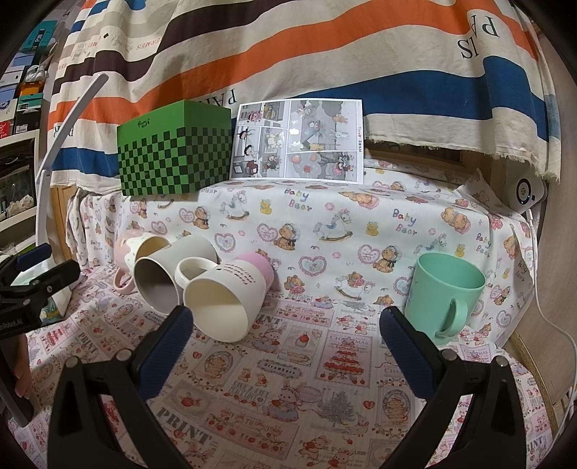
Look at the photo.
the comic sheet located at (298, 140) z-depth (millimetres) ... 336
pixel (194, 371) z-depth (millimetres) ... 175
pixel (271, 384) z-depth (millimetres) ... 171
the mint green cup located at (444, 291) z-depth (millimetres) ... 168
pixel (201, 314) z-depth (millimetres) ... 219
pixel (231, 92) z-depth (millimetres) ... 352
